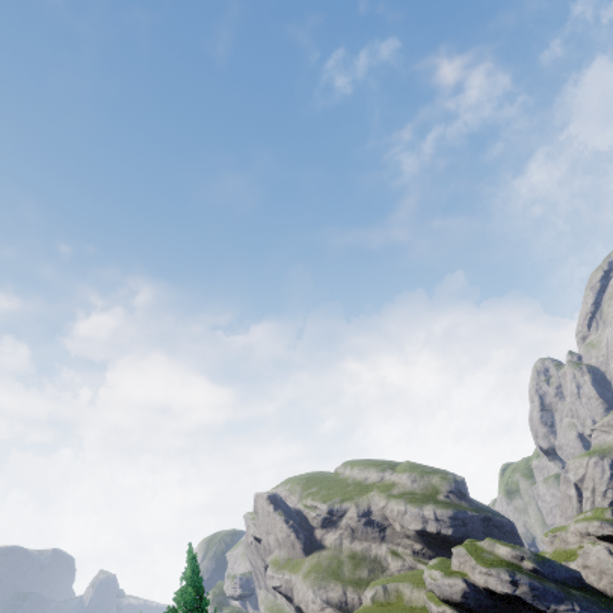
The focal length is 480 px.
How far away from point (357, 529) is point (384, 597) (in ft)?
54.1

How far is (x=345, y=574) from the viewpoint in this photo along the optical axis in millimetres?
68205

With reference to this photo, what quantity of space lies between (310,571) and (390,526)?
14.3 meters

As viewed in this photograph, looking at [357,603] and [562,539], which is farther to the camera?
[357,603]

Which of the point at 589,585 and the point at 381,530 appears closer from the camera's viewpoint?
the point at 589,585

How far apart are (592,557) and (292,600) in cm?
4425

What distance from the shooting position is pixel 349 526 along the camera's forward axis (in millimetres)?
74945

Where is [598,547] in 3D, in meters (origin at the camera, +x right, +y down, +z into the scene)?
(29.02, 25.26, 50.37)

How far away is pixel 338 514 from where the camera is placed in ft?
253

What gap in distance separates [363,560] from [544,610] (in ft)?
107

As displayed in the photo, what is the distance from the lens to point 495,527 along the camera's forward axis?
70.9 metres

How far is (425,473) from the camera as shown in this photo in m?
79.7

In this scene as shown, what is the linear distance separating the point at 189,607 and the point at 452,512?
52163mm

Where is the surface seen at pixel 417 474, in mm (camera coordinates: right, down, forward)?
(17807, 29225, 79964)

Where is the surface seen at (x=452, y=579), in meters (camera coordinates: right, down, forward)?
(14.19, 27.76, 46.86)

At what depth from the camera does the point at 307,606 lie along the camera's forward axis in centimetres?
6555

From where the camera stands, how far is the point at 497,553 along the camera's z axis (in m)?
48.2

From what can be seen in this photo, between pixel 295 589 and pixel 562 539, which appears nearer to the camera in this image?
pixel 562 539

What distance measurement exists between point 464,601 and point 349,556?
29.2 m

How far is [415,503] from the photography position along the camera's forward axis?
7208 cm

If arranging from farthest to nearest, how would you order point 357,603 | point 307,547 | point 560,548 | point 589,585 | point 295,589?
point 307,547, point 295,589, point 357,603, point 560,548, point 589,585

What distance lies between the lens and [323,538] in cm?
7558

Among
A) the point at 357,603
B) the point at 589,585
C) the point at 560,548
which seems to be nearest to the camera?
the point at 589,585
